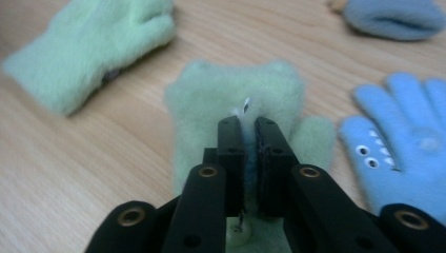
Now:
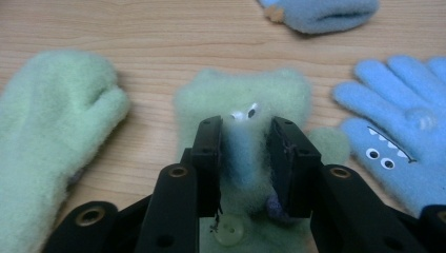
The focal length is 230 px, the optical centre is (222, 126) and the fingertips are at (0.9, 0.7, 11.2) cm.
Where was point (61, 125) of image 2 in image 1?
[115, 29]
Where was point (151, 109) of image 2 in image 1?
[190, 46]
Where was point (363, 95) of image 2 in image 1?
[382, 100]
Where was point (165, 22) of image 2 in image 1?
out of view
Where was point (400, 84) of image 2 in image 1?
[424, 105]
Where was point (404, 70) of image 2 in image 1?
[437, 94]
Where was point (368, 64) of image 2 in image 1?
[404, 78]
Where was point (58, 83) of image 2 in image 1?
out of view
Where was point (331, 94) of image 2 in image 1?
[353, 90]
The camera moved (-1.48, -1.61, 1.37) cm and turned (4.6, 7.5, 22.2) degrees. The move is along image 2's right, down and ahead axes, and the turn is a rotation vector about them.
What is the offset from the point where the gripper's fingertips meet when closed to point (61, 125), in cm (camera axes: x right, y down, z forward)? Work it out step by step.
Match in image 1: (115, 29)
Lens distortion: small
With the camera's turn undone = (115, 29) rotated by (-4.6, -7.5, -22.2) degrees = (52, 98)
Shift in y = 98 - 125 = -27 px
Pixels from centre = 98 - 126 = -28 px
Depth = (focal length * move down - pixels from centre * move ahead) / shift = (230 * (-1.61) - (-28) * 1.37) / (-27) = (-370.3 - (-38.36)) / (-27) = -331.94 / (-27) = 12.3 cm
Right of the camera = (x - centre x) * depth / focal length = (61 - 222) * 12.3 / 230 = -8.6 cm
Down from the camera = (y - centre y) * depth / focal length = (125 - 126) * 12.3 / 230 = -0.1 cm
From the fingertips = (right, down, depth) - fingertips = (-8.6, -0.1, 12.3) - (0.9, 0.7, 11.2) = (-9.5, -0.8, 1.1) cm
Between the fingers? no
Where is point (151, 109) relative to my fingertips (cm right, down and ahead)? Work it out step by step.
Match in image 1: (190, 46)
Lens distortion: small
With the camera's turn undone = (190, 46) rotated by (-4.6, -7.5, -22.2) degrees = (135, 87)
Shift in y = 87 - 109 = -22 px
Pixels from centre = 87 - 126 = -39 px
Depth = (focal length * move down - pixels from centre * move ahead) / shift = (230 * (-1.61) - (-39) * 1.37) / (-22) = (-370.3 - (-53.43)) / (-22) = -316.87 / (-22) = 14.4 cm
Right of the camera = (x - centre x) * depth / focal length = (151 - 222) * 14.4 / 230 = -4.4 cm
Down from the camera = (y - centre y) * depth / focal length = (109 - 126) * 14.4 / 230 = -1.1 cm
From the fingertips = (right, down, depth) - fingertips = (-4.4, -1.1, 14.4) - (0.9, 0.7, 11.2) = (-5.3, -1.8, 3.2) cm
Between the fingers? no
